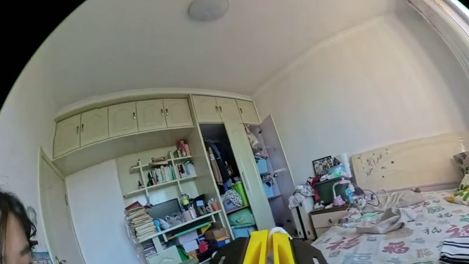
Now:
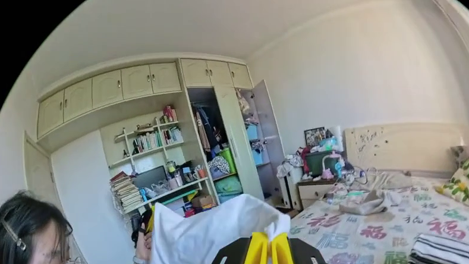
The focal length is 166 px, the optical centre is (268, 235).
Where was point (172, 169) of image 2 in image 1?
[186, 202]
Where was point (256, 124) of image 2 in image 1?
[265, 158]
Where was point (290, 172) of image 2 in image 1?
[301, 202]
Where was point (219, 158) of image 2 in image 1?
[232, 191]
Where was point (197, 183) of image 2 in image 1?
[211, 216]
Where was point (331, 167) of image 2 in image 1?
[342, 194]
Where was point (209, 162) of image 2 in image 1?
[222, 195]
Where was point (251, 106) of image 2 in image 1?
[260, 141]
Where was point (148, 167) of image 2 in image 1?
[162, 200]
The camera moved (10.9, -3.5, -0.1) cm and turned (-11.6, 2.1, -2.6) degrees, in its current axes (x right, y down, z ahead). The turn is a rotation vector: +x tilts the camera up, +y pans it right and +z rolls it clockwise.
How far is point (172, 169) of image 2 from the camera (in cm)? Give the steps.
In image 1: (186, 202)
Lens distortion: too large to triangulate
Depth by eye ≈ 181.5 cm
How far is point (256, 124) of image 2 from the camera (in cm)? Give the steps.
In image 1: (265, 158)
Lens distortion: too large to triangulate
Depth by eye ≈ 224.3 cm
